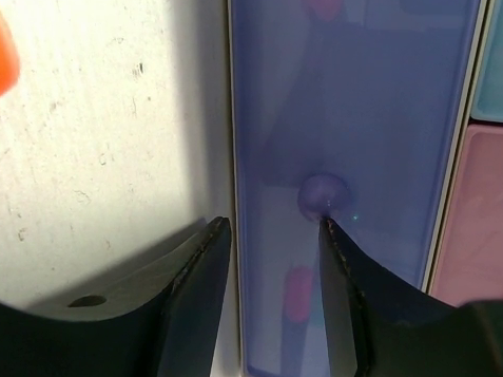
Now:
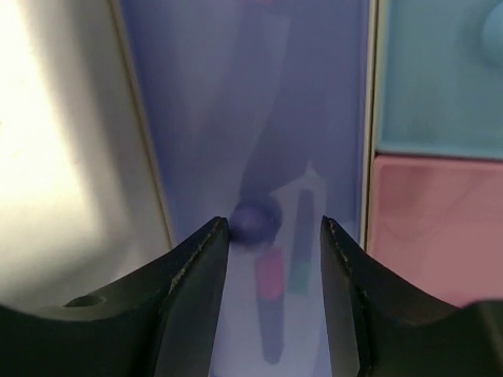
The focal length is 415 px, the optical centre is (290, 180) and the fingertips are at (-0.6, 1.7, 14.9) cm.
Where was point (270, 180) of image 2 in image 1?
[345, 150]
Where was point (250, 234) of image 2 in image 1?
[322, 201]
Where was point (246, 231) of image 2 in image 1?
[317, 198]
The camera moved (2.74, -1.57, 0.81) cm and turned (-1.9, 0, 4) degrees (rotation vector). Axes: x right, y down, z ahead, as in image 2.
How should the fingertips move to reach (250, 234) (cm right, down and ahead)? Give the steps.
Same point in image 1: (322, 201)
Lens distortion: small
Corrected for the turn = (322, 201) rotated by (1.9, 0, -4) degrees = (323, 185)
Disparity in x = 323 - 250 = 73 px
Pixels from centre = 323 - 290 = 33 px
Depth = (focal length * move right - pixels from centre * move ahead) / disparity = (415 * 2.74 - 33 * 0.81) / 73 = (1137.1 - 26.73) / 73 = 1110.37 / 73 = 15.2 cm
Right of the camera = (x - centre x) * depth / focal length = (250 - 290) * 15.2 / 415 = -1.5 cm
Down from the camera = (y - centre y) * depth / focal length = (234 - 180) * 15.2 / 415 = 2.0 cm
Offset = (right, down, depth) - fingertips = (-1.5, 2.0, 15.2) - (-0.6, 1.7, 14.9) = (-0.9, 0.3, 0.3) cm
Between the fingers? yes
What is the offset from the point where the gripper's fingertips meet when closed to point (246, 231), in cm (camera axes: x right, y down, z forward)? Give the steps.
Same point in image 1: (317, 198)
Lens distortion: small
Corrected for the turn = (317, 198) rotated by (1.9, 0, -4) degrees = (318, 182)
Disparity in x = 318 - 246 = 72 px
Pixels from centre = 318 - 290 = 28 px
Depth = (focal length * move right - pixels from centre * move ahead) / disparity = (415 * 2.74 - 28 * 0.81) / 72 = (1137.1 - 22.68) / 72 = 1114.42 / 72 = 15.5 cm
Right of the camera = (x - centre x) * depth / focal length = (246 - 290) * 15.5 / 415 = -1.6 cm
Down from the camera = (y - centre y) * depth / focal length = (231 - 180) * 15.5 / 415 = 1.9 cm
Offset = (right, down, depth) - fingertips = (-1.6, 1.9, 15.5) - (-0.6, 1.7, 14.9) = (-1.0, 0.2, 0.6) cm
Between the fingers? yes
